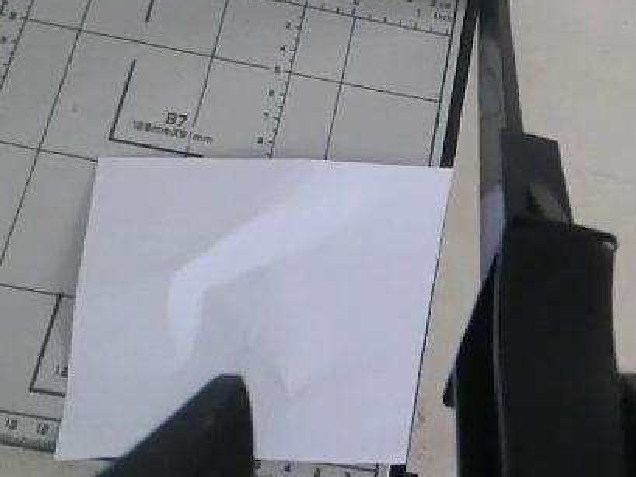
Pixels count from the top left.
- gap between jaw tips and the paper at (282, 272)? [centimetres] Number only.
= 16.0
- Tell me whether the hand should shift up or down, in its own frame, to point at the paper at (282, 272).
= down
